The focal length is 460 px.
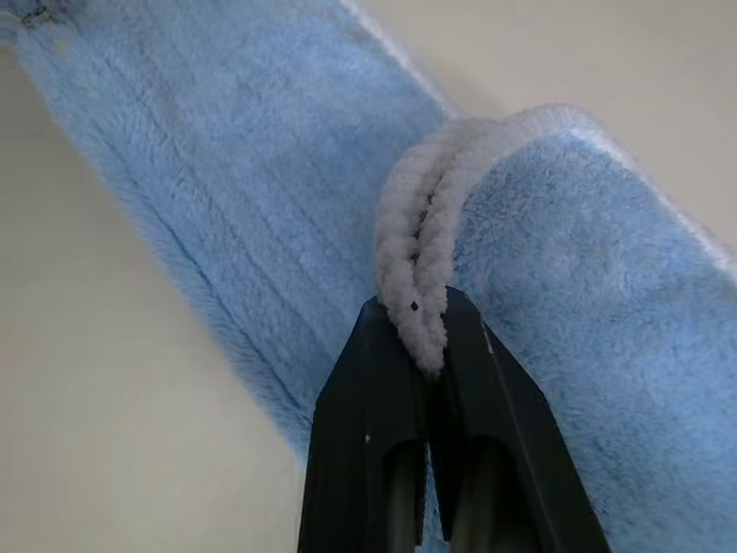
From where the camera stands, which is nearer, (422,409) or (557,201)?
(422,409)

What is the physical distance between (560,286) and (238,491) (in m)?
0.088

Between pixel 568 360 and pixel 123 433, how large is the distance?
10.7 centimetres

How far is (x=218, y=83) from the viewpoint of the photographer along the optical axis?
0.118m

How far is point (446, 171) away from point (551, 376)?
4.8 cm

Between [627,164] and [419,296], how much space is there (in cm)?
7.5

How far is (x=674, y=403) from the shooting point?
0.094m

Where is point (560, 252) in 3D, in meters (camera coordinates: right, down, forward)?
(0.044, -0.005, 0.102)

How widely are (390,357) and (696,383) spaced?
0.074 m

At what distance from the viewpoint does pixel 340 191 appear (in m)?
0.110

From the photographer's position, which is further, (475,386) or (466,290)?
(466,290)

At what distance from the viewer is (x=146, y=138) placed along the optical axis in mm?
108

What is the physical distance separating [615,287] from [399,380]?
64 mm

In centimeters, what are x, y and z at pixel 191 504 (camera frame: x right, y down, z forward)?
(-4.2, 5.6, 10.9)

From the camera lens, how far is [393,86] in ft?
0.427

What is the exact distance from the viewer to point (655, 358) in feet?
0.318

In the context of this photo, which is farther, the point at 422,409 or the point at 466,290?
the point at 466,290

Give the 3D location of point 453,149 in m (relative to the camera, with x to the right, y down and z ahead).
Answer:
(0.018, -0.025, 0.091)

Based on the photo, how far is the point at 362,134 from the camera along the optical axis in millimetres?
119

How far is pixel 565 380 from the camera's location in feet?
0.308

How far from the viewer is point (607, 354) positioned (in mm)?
97
